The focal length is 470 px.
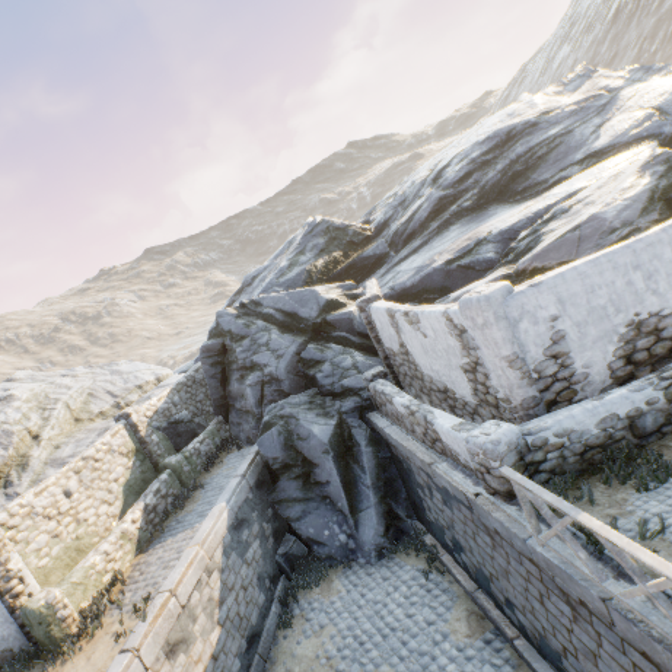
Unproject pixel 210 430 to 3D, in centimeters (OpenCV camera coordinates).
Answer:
(-490, 368, 1752)

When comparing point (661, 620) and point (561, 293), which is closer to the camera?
point (661, 620)

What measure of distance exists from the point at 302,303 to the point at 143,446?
749 centimetres

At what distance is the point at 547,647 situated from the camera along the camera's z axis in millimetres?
8008

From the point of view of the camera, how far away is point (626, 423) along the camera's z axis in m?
7.83

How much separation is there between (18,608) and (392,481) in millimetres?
9774

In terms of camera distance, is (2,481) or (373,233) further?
(373,233)

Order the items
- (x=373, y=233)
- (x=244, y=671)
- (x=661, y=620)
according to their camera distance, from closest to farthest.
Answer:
(x=661, y=620), (x=244, y=671), (x=373, y=233)

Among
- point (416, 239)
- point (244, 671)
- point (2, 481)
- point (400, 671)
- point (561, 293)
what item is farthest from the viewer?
point (416, 239)

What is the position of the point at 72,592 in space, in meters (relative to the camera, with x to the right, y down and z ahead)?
(-5.99, 5.82, 9.82)

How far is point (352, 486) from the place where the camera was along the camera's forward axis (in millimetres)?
13831

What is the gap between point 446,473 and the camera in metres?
9.33

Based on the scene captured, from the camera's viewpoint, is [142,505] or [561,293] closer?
[561,293]

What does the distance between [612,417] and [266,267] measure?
801 inches

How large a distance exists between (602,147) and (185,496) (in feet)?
62.0

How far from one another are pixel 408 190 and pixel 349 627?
68.8 ft

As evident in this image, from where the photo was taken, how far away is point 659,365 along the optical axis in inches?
325

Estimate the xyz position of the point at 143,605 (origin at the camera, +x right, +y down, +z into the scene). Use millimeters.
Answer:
(-4021, 5617, 9161)

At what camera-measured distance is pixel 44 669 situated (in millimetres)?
8668

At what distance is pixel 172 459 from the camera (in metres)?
14.7

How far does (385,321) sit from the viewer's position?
12550mm

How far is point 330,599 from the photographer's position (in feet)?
40.3

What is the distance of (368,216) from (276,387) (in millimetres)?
16739
